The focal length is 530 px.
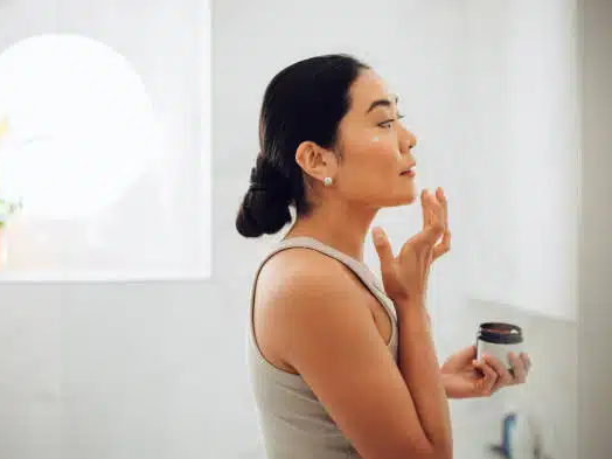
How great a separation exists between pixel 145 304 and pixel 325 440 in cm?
86

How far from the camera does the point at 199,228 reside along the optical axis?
166 centimetres

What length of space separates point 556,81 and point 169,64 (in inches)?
44.3

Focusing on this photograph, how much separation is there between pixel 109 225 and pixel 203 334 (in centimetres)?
52

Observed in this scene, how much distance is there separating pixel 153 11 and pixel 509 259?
129 cm

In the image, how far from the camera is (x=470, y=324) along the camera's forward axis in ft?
4.96

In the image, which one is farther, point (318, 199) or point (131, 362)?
point (131, 362)

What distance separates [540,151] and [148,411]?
1177 mm

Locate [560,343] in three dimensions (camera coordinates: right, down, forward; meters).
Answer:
(0.52, 0.23, 1.09)

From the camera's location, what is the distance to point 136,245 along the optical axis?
167 centimetres

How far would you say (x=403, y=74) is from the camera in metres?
1.50

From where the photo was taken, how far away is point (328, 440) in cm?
68

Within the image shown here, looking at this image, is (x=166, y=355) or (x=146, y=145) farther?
(x=146, y=145)

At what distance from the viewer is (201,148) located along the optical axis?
1643 mm

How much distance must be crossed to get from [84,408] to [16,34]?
1.13 meters

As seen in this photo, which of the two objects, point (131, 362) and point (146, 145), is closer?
point (131, 362)

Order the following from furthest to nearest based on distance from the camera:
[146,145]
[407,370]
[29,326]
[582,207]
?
[146,145] → [29,326] → [582,207] → [407,370]

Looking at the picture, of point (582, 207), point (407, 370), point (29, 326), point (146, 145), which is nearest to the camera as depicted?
point (407, 370)

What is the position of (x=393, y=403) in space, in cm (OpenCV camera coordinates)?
(10, 20, 62)

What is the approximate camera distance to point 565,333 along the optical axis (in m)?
1.07

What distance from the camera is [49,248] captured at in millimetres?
1640

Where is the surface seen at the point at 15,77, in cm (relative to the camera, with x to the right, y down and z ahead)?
(-89, -47, 162)

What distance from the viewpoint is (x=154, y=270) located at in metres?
1.64
